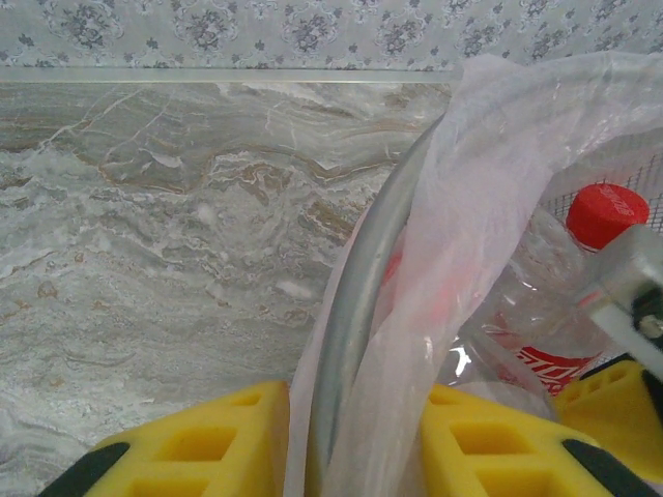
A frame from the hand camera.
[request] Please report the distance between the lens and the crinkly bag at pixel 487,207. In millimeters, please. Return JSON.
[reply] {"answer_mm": 92}
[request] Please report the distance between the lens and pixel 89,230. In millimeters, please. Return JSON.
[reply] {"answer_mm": 352}
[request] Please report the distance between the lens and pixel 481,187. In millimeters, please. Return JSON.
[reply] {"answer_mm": 95}
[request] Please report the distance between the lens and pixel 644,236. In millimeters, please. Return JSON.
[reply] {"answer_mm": 119}
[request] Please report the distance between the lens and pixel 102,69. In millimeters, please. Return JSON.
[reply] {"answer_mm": 431}
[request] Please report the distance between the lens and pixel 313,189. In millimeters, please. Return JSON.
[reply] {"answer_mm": 421}
